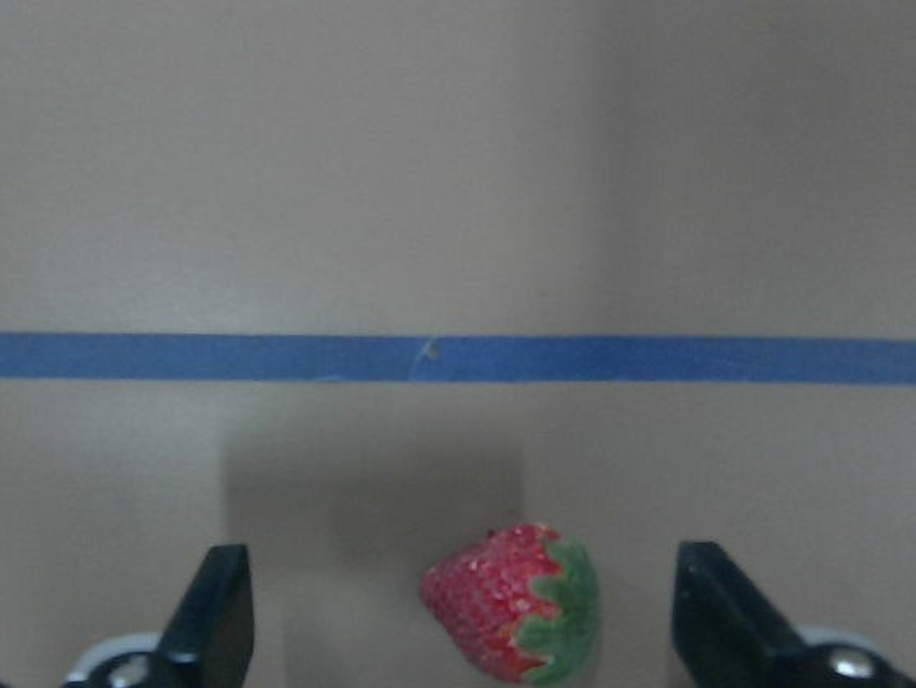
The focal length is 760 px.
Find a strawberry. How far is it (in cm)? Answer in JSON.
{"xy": [515, 597], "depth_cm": 14.9}
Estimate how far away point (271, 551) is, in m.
0.17
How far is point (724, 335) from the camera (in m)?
0.17
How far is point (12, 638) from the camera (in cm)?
17.2
